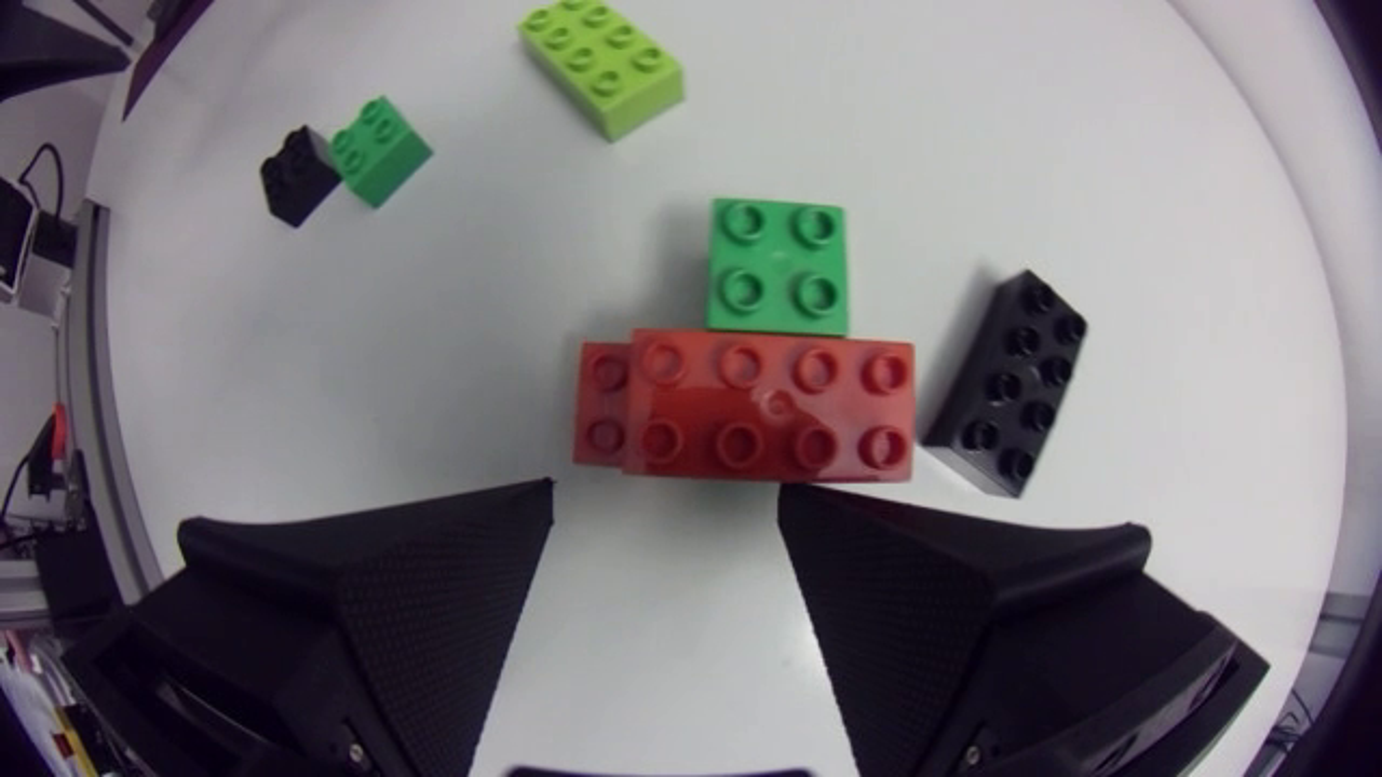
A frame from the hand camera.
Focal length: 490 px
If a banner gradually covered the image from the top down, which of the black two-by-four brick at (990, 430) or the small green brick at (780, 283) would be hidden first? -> The small green brick.
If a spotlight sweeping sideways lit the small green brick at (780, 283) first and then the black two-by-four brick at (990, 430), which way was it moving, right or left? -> Right.
